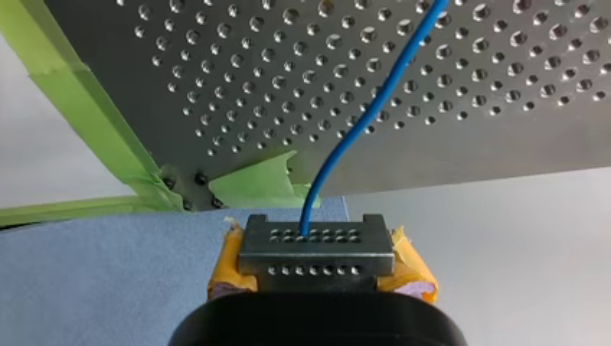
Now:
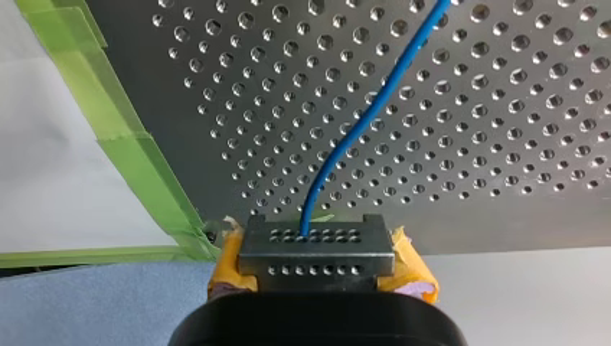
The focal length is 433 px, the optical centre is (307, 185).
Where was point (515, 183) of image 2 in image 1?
[483, 104]
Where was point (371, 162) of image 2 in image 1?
[331, 87]
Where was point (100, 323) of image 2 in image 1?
[64, 283]
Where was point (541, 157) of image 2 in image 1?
[508, 74]
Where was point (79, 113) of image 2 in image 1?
[6, 44]
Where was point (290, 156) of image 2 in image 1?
[243, 84]
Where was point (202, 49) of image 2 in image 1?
out of view
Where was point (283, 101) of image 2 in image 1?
[228, 18]
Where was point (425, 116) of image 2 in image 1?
[385, 28]
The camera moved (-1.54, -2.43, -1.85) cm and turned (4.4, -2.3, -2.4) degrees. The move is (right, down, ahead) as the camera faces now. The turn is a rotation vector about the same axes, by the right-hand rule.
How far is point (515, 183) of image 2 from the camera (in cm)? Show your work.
Match in image 1: (483, 104)
Lens distortion: small
With the camera's turn undone = (483, 104) rotated by (-4.4, 2.3, 2.4) degrees = (504, 145)
Disparity in y = 145 − 183 = -38 px
Pixels from centre = 145 − 185 = -40 px
Depth = (focal length × move down − pixels from centre × move ahead) / disparity = (433 × (-2.43) − (-40) × (-1.85)) / (-38) = (-1052.19 − 74) / (-38) = -1126.19 / (-38) = 29.6 cm
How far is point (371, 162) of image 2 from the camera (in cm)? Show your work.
Match in image 1: (331, 87)
Lens distortion: small
With the camera's turn undone = (331, 87) rotated by (-4.4, 2.3, 2.4) degrees = (351, 123)
Disparity in y = 123 − 162 = -39 px
Pixels from centre = 123 − 185 = -62 px
Depth = (focal length × move down − pixels from centre × move ahead) / disparity = (433 × (-2.43) − (-62) × (-1.85)) / (-39) = (-1052.19 − 114.7) / (-39) = -1166.89 / (-39) = 29.9 cm
